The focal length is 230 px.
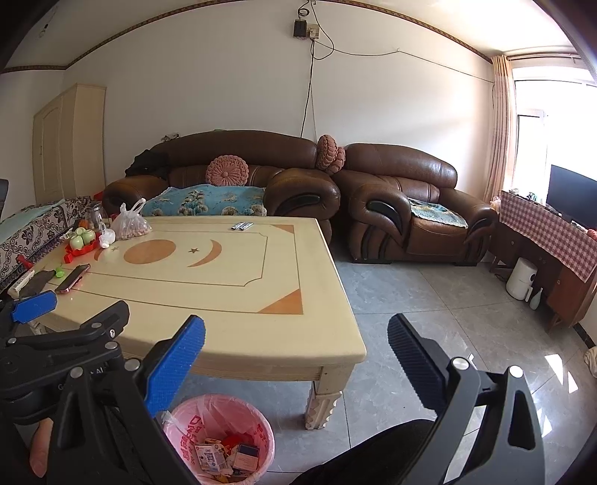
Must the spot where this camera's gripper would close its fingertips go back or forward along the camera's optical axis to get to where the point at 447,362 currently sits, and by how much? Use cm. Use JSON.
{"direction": "back", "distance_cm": 5.1}

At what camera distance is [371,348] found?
3.111 ft

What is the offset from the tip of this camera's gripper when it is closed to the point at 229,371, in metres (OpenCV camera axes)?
(-0.133, 0.202, 0.271)

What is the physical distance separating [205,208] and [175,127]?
1.333 meters

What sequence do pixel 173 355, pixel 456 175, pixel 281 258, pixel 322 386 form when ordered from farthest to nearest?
pixel 456 175
pixel 281 258
pixel 322 386
pixel 173 355

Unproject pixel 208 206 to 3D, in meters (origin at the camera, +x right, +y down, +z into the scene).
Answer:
(-0.569, -0.297, 1.413)

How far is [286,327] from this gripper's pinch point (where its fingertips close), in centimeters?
34.5

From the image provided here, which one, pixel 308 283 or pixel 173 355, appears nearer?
pixel 173 355

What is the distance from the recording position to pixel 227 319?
0.456 m

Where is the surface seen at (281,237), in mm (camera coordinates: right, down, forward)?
(-51, -55, 858)

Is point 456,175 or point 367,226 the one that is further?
point 456,175

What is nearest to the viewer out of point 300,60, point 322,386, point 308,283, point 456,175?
point 322,386

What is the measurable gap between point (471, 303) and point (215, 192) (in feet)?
6.558

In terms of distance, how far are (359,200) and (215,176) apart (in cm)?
114.7

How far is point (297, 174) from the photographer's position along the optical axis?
4.980 ft

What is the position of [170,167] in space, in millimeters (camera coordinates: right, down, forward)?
(-1174, -795, 1818)

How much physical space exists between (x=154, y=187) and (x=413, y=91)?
2.741 meters

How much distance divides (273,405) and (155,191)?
1.769 m

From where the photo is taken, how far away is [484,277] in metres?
1.563

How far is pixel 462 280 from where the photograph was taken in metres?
1.500

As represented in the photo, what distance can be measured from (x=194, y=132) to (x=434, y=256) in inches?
99.14

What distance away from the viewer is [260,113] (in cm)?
192.6

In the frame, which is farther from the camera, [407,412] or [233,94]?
[233,94]

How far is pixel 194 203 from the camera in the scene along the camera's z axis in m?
1.422

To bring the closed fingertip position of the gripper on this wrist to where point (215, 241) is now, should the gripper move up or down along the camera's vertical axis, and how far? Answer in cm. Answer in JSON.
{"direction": "up", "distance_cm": 7.5}

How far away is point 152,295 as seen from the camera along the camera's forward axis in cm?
49.2

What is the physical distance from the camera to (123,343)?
0.360 metres
